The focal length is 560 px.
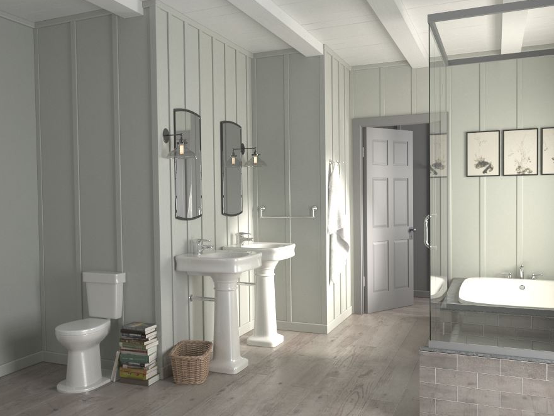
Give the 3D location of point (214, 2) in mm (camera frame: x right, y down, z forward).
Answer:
(-460, -1520, 4101)

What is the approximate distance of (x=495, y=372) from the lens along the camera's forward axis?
3.13m

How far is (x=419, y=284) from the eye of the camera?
741cm

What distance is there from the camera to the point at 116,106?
4.13 metres

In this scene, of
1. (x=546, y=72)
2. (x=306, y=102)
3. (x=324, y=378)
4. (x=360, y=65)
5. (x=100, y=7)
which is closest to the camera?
(x=546, y=72)

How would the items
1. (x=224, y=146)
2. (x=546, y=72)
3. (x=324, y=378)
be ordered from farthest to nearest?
1. (x=224, y=146)
2. (x=324, y=378)
3. (x=546, y=72)

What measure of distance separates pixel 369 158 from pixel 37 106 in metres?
3.58

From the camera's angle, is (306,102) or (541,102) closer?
(541,102)

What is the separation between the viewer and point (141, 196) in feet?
13.4

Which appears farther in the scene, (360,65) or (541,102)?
(360,65)

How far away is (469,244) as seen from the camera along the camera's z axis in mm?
3200

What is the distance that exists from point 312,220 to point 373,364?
1545mm

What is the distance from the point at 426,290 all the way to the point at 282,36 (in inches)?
163

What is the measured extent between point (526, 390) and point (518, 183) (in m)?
1.11

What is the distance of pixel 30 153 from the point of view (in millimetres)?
4363

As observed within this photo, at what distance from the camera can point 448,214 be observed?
10.6ft

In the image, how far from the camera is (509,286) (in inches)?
123

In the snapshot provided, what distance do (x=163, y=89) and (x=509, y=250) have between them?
2.57 metres

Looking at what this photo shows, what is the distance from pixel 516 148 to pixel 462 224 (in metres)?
0.50

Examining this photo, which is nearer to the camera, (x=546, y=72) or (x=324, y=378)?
(x=546, y=72)

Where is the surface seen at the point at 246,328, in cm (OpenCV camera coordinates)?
(-31, 119, 545)

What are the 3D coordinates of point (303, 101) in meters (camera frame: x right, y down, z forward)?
(0.25, -1.04, 5.46)

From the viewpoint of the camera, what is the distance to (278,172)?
18.3 feet
